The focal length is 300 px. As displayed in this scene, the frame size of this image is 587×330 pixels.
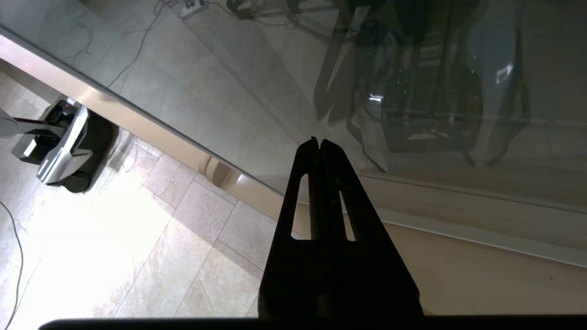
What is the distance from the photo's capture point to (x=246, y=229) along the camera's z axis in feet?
4.733

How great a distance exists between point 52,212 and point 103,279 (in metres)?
0.757

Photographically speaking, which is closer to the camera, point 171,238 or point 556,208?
point 556,208

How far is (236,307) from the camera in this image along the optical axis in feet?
4.467

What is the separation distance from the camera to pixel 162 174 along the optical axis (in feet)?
5.743

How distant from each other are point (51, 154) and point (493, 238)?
2322 mm

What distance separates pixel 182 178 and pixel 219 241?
445 millimetres

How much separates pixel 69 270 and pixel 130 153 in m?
0.827

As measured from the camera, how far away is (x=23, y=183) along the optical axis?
2328mm

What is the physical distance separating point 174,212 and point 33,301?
1251 mm

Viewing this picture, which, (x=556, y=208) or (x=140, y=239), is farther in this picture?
(x=140, y=239)

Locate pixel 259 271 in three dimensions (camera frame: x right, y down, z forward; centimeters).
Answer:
(-16.2, 47.8, 136.0)

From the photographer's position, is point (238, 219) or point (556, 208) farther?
point (238, 219)

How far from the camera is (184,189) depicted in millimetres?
1659

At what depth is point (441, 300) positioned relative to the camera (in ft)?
0.957

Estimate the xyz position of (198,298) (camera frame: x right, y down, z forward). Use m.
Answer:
(-0.470, 0.644, 1.452)

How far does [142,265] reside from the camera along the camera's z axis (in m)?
1.644

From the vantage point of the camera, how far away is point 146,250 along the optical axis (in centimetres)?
166.1

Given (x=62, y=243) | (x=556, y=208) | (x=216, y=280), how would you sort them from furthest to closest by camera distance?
(x=62, y=243) > (x=216, y=280) > (x=556, y=208)

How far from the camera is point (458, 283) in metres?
0.291

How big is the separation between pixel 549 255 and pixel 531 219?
3.3cm

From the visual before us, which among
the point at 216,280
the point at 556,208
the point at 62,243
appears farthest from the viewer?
the point at 62,243

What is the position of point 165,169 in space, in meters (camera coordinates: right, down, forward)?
(-0.755, 0.024, 1.751)
